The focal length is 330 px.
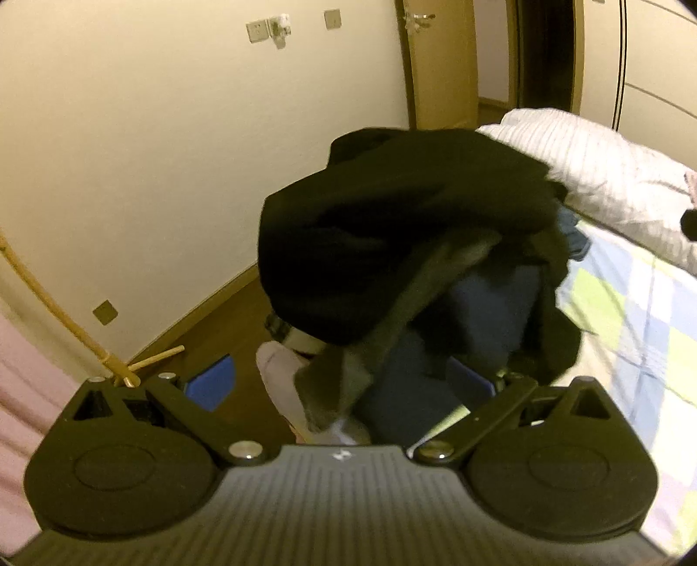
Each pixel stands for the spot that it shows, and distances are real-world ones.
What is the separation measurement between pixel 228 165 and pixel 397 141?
72.4 centimetres

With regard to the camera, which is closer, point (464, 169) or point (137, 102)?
point (464, 169)

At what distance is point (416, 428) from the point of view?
1.069ft

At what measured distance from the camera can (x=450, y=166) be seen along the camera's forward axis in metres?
0.290

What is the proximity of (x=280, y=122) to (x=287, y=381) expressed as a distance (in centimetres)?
88.4

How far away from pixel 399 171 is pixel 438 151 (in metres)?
0.087

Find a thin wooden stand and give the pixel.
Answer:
[122,371]

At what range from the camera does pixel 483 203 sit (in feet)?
0.860

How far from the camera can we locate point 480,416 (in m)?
0.074

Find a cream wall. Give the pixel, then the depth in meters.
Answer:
(175,153), 0.747 meters

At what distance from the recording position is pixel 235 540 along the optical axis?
0.118ft

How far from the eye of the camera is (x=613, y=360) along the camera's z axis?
41.8 centimetres

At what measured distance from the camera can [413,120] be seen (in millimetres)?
1306

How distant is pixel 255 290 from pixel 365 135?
90.6cm

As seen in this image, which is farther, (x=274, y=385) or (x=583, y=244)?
(x=583, y=244)

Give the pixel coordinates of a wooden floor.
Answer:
(218, 321)

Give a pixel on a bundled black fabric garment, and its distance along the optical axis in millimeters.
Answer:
(393, 225), 243 millimeters

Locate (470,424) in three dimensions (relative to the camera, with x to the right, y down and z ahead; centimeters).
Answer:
(3.0, 3.4, 7.1)

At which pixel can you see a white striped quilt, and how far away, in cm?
(601, 175), 55.5 cm

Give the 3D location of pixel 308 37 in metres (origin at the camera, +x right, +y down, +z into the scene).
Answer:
(-0.143, -0.830, 0.828)

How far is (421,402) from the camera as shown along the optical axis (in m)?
0.323

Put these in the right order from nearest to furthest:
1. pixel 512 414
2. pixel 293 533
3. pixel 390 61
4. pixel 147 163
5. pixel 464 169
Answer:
pixel 293 533
pixel 512 414
pixel 464 169
pixel 147 163
pixel 390 61
